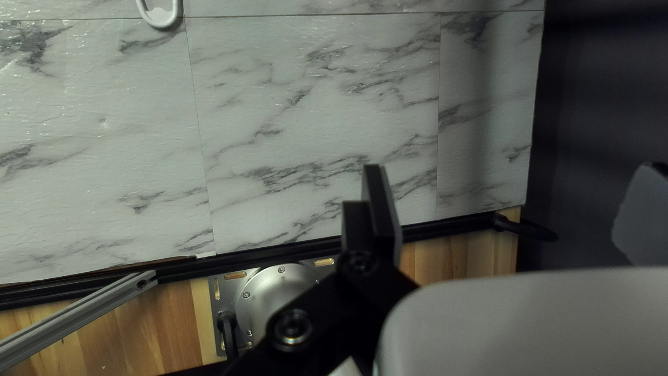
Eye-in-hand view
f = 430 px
What's the distance from my viewpoint to point (251, 9)?
A: 48.0 centimeters B: 73.1 centimeters
-> A: 48.0 centimeters
Okay, point (375, 124) versus point (143, 116): which one's closer to the camera?
A: point (375, 124) B: point (143, 116)
-> B: point (143, 116)
What distance is there between point (317, 261) and point (311, 218)?
A: 4.1 centimeters B: 6.0 centimeters
-> B: 6.0 centimeters
depth of point (317, 261)
A: 58.5 centimeters B: 180.0 centimeters C: 102.7 centimeters
-> A: 58.5 centimeters
Range to point (171, 337)?
A: 29.8 centimeters B: 56.0 centimeters C: 105.1 centimeters
-> B: 56.0 centimeters
Tell me how far into the scene point (311, 218) sits, measured from the camera.
A: 57.3 centimeters B: 27.9 centimeters
-> A: 57.3 centimeters
